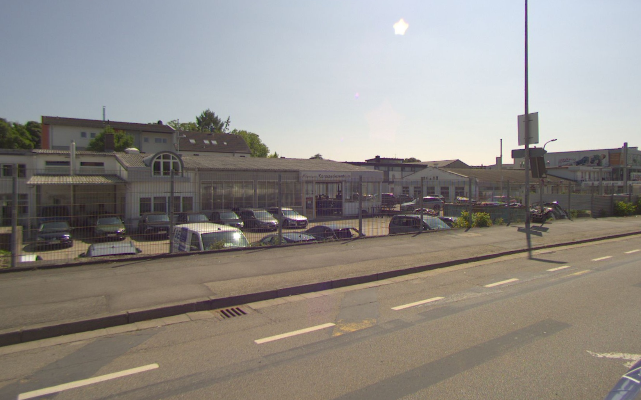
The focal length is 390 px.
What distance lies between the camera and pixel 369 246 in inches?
364

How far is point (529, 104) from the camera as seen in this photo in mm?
15043

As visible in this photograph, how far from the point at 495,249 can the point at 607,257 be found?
231 cm

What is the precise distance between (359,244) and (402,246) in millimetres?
1031

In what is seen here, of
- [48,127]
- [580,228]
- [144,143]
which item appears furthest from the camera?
[144,143]

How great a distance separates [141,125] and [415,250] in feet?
224

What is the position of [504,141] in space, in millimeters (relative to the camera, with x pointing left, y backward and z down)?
(-14923, -31263, -4615)

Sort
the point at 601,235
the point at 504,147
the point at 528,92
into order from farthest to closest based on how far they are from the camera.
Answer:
the point at 504,147
the point at 528,92
the point at 601,235

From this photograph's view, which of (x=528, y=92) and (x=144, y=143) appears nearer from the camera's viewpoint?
(x=528, y=92)

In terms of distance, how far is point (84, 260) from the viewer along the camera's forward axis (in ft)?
24.4

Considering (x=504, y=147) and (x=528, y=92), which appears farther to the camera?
(x=504, y=147)

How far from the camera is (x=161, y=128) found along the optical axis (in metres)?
66.0

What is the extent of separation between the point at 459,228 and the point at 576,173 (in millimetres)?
80256

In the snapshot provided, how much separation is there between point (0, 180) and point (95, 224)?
113 ft

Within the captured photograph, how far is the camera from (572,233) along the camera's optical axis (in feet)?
41.6

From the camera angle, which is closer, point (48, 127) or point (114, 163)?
point (114, 163)

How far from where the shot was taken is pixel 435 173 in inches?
2526

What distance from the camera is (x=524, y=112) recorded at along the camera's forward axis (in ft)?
50.0

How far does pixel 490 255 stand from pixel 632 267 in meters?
2.56

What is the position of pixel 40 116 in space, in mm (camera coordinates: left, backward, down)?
(42803, -59288, -12286)

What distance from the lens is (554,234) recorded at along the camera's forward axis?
1228 cm

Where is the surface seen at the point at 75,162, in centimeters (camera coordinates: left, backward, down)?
(2093, -3322, -313)

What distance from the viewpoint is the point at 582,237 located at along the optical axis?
39.3ft
